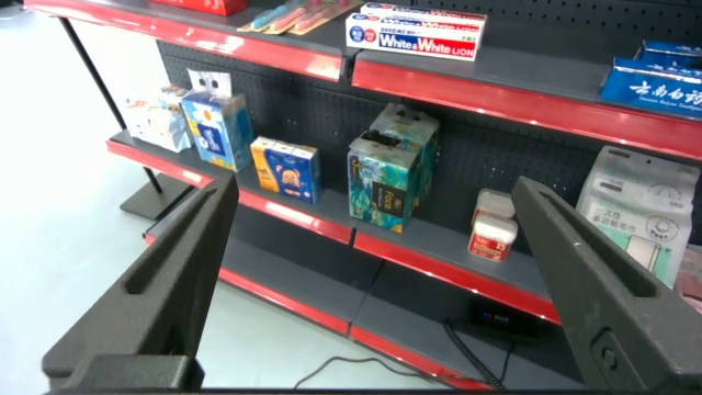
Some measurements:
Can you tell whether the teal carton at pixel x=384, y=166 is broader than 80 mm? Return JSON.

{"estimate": true}

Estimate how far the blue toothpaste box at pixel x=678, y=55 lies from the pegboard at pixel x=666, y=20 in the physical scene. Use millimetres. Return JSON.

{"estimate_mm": 197}

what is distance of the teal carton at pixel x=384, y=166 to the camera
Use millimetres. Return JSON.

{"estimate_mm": 689}

